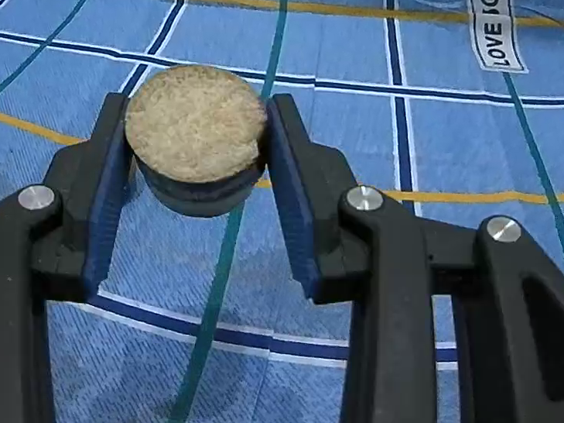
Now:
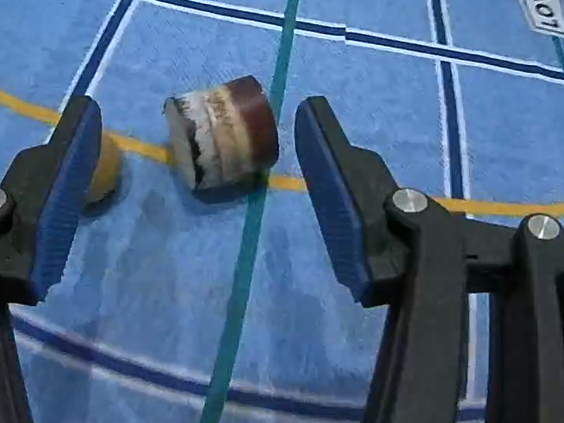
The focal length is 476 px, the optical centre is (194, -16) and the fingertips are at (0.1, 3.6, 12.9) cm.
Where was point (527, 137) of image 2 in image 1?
[473, 145]
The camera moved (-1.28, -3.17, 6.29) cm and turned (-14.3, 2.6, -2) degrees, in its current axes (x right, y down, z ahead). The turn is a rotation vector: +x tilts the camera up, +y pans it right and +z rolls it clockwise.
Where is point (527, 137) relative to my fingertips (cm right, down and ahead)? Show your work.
In image 1: (473, 145)
Lens distortion: significant, but it mostly cancels in the depth
Corrected for the turn = (473, 145) rotated by (14.3, -2.6, 2) degrees = (428, 27)
Disparity in y = 27 - 137 = -110 px
Pixels from centre = 27 - (-16) = 43 px
Depth = (focal length * move down - pixels from centre * move ahead) / disparity = (476 * (-3.17) - 43 * 6.29) / (-110) = (-1508.92 - 270.47) / (-110) = -1779.39 / (-110) = 16.2 cm
Right of the camera: about 14.5 cm
Down from the camera: about 6.7 cm
Offset = (right, down, depth) - fingertips = (14.5, 6.7, 16.2) - (0.1, 3.6, 12.9) = (14.4, 3.1, 3.3) cm
Between the fingers? no
